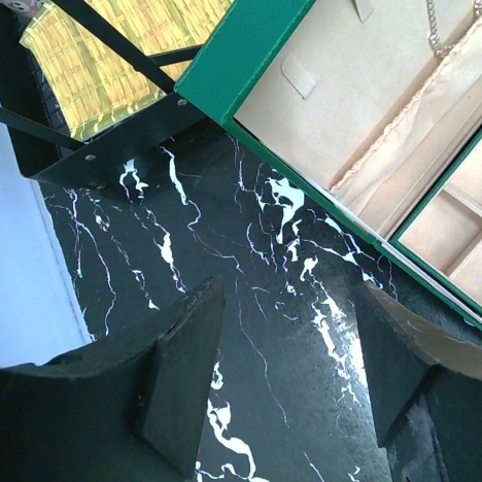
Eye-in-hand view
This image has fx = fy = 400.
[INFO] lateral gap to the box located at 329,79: Right by 0.018 m.
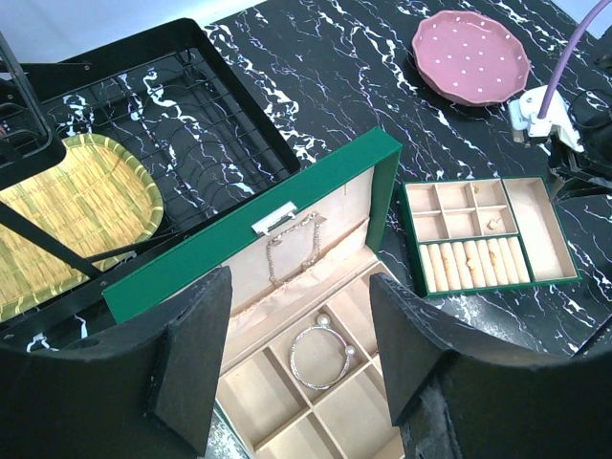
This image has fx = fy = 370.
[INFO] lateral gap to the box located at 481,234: Right by 0.234 m.
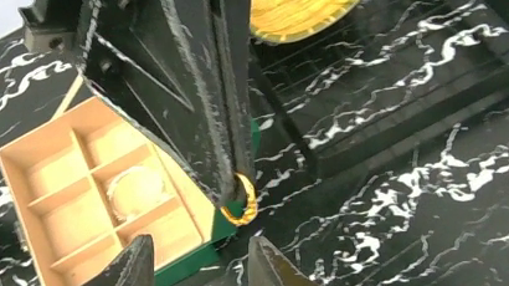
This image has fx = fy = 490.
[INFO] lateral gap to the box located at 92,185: Left by 0.128 m.
